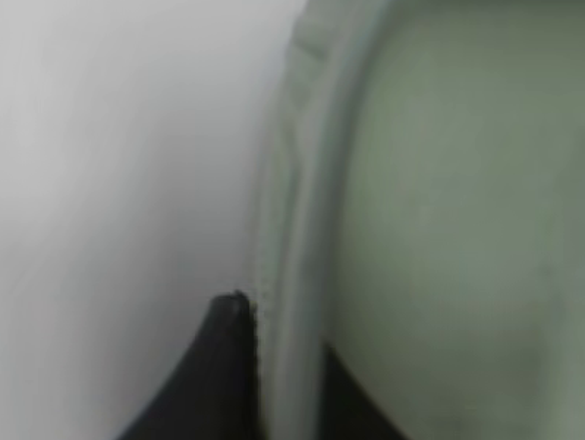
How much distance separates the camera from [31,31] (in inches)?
8.53

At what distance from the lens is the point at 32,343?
0.232 meters

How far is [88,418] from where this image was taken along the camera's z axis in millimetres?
241

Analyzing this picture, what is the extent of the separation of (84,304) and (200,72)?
3.33 inches

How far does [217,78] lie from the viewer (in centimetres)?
23.3

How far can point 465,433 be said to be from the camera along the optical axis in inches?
8.39

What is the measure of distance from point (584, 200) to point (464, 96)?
0.044m

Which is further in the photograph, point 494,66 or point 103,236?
point 103,236

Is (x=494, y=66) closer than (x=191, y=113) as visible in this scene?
Yes

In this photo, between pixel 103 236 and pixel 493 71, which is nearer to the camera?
pixel 493 71

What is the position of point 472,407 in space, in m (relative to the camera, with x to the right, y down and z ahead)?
(0.050, 0.052, 0.212)

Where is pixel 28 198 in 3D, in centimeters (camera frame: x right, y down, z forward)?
(-8.4, -0.7, 22.4)

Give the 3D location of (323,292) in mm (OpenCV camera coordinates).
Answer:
(8, 20, 203)

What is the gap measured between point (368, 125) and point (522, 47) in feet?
0.148

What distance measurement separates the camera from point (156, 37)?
0.226 m

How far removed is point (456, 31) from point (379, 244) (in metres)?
0.061

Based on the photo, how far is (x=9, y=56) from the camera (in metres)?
0.216

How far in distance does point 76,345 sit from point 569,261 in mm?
152

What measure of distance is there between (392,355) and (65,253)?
10.6 centimetres

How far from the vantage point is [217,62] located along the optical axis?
23.3 centimetres

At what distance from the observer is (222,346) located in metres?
0.099
